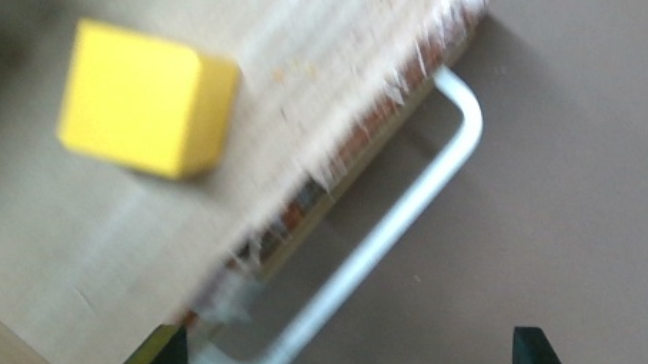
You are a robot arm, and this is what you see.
I need the approach-axis distance from the fingertips to the drawer located at (353, 0). Report lengths in millimetres.

104 millimeters

in gripper frame, up/down to the drawer located at (353, 0)? Report lengths in millimetres.

up: 116 millimeters

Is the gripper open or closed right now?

It looks open, with its two dark fingertips spread well apart.

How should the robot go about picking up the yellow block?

It should come down from above and grip the block gently by two opposite sides.

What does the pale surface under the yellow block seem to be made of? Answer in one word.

Wood

